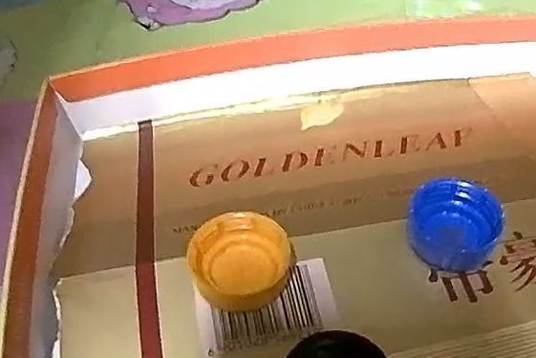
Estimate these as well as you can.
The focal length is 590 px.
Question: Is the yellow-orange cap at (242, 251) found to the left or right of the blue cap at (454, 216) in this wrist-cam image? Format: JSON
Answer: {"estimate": "left"}

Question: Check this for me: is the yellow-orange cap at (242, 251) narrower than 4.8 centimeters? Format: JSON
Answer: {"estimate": true}

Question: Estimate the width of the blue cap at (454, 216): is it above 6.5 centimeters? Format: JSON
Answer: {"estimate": false}

